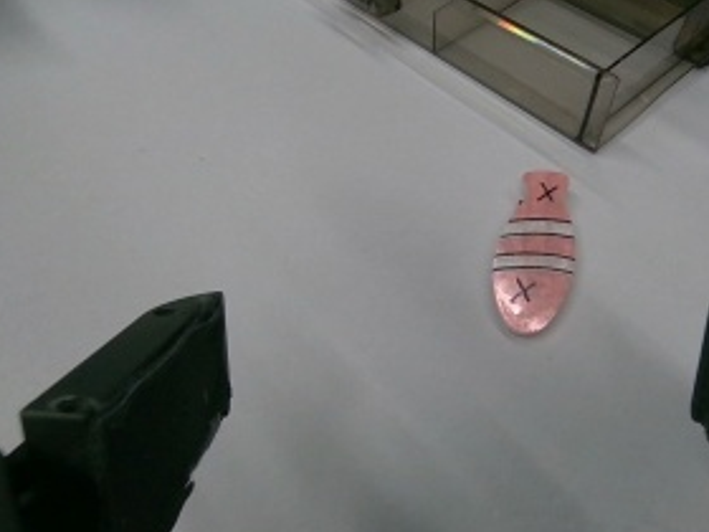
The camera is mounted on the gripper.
- What's farther from the viewpoint: the surface at (110, 287) or the surface at (193, 97)?
= surface at (193, 97)
- Could you work out the distance between the surface at (662, 51) and the surface at (110, 287) (millimetres)? Number only.
= 197
- Nearer to camera: the surface at (570, 115), or the surface at (535, 383)?
= surface at (535, 383)
- Would you say the surface at (36, 216) or the surface at (213, 29) is farther from the camera?
= surface at (213, 29)
- Depth of the surface at (662, 51) from the viewer (millimetres)? Number only.
= 183
- Using depth, how far is the surface at (213, 29) from the surface at (36, 216) (millimetres)? Number only.
= 111
